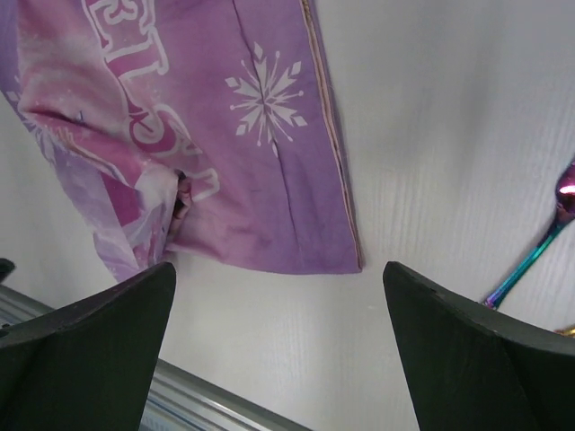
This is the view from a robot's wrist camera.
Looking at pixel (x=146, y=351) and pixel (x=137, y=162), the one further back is pixel (x=137, y=162).
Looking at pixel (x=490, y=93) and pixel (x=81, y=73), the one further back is pixel (x=81, y=73).
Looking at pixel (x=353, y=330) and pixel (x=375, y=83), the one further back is pixel (x=353, y=330).
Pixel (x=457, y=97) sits 19.9 cm from the camera.
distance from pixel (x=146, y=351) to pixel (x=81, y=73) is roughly 32.6 cm
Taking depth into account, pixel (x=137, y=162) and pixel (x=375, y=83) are 20.7 cm apart.
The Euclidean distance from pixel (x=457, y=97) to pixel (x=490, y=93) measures 1.7 cm.
